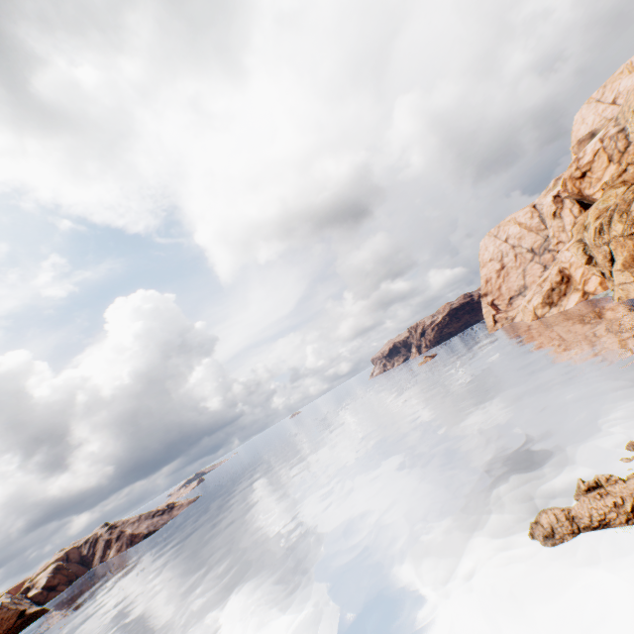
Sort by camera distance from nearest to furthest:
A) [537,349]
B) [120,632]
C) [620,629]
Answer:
[620,629]
[120,632]
[537,349]

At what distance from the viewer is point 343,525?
3038cm

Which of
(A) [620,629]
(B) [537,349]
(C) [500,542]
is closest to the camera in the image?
(A) [620,629]

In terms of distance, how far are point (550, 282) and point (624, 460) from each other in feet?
213

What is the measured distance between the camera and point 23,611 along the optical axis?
243 ft

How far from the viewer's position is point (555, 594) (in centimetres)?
1324

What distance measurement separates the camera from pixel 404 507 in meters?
27.0

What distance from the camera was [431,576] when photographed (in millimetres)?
18031

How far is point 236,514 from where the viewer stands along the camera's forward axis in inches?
2383

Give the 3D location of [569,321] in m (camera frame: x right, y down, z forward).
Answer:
(43.59, 0.77, 54.81)

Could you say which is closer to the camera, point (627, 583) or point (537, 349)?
point (627, 583)

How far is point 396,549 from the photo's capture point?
22172 mm

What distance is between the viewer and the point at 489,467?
83.2 feet

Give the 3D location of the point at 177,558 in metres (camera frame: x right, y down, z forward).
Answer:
(-23.96, 41.52, 54.56)

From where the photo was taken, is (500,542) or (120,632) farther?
(120,632)

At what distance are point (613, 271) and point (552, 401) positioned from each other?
34.7 metres

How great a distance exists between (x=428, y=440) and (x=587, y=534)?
24.7m

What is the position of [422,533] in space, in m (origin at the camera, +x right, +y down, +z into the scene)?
(7.39, 15.16, 22.20)

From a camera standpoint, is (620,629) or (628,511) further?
(628,511)

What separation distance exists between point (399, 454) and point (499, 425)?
13353mm

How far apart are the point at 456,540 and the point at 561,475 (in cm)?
767

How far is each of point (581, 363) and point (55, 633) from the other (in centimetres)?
8942

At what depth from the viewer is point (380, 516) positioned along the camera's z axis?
91.6ft
